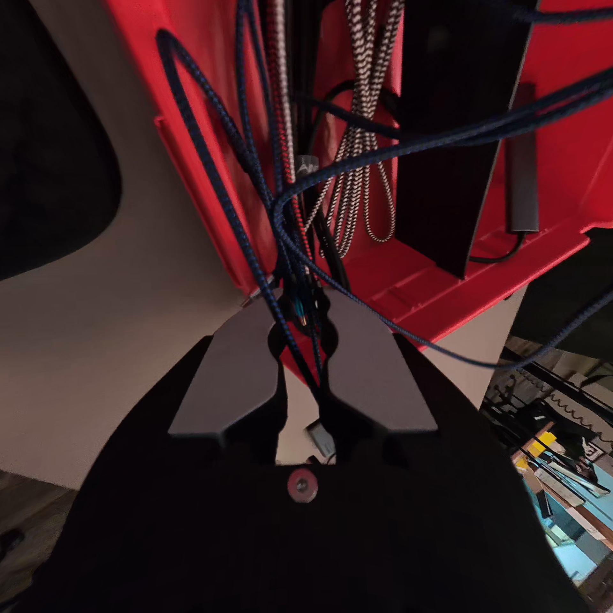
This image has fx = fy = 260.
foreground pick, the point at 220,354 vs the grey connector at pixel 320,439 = point at 220,354
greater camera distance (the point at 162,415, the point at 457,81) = point at 457,81
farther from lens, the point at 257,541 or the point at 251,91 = point at 251,91
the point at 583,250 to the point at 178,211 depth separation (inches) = 15.9
